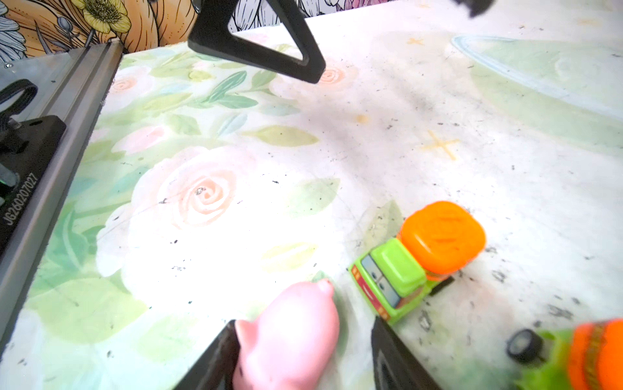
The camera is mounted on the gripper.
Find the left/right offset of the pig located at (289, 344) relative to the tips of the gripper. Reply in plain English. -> For the pig located at (289, 344): 5 millimetres left.
